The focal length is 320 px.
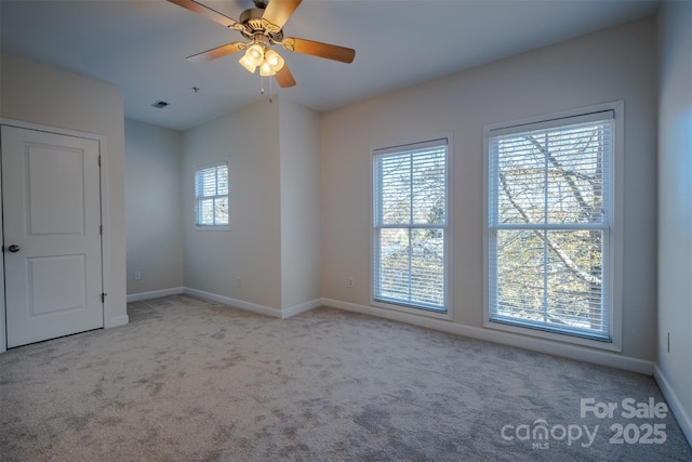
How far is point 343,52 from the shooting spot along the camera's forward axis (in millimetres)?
2209

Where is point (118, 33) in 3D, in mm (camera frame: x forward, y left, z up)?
(2633, 1889, 1643)

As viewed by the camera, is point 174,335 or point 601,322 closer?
point 601,322

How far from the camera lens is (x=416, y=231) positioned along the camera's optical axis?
374cm

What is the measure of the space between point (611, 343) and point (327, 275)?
3.15 meters

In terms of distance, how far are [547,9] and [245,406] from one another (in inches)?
140

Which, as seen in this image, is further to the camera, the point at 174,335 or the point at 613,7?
the point at 174,335

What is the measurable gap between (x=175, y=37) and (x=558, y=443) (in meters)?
3.95

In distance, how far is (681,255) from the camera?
6.23 ft

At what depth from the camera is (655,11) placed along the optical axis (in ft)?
7.76

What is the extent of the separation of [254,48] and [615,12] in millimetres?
2692

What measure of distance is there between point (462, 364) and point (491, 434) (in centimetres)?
89

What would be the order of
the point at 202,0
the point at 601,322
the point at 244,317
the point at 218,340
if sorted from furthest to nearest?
1. the point at 244,317
2. the point at 218,340
3. the point at 601,322
4. the point at 202,0

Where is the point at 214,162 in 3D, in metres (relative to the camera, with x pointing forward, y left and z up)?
(4.88, 2.02, 1.05)

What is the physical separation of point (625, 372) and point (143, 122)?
21.4 feet

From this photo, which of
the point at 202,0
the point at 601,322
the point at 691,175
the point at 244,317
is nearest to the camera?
the point at 691,175

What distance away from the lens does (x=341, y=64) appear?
3.17 metres

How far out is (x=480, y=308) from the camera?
10.7ft

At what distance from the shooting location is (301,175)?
14.1ft

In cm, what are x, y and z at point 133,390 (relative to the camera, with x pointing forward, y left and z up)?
(228, 153, -114)

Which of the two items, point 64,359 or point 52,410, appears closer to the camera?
point 52,410

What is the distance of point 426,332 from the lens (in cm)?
344

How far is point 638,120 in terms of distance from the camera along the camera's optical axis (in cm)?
249
